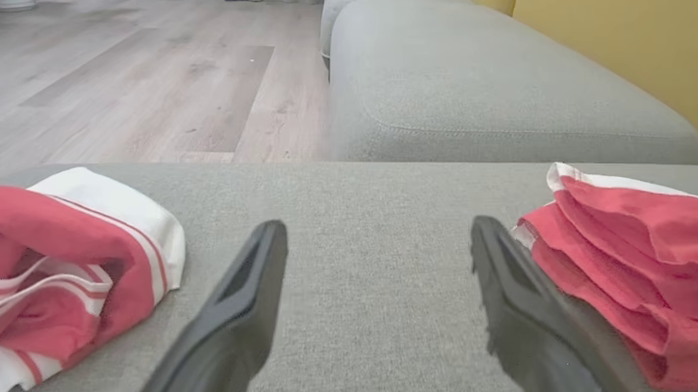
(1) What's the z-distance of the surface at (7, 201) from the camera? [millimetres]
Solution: Roughly 234 millimetres
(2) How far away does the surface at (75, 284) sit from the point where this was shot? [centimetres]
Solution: Roughly 23.3 centimetres
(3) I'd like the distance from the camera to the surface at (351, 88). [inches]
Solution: Roughly 32.7 inches
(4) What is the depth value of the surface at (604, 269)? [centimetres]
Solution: Roughly 24.4 centimetres
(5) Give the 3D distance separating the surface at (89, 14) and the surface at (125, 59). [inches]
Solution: Roughly 44.3 inches
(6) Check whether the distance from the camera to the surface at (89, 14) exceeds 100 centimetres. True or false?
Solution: True
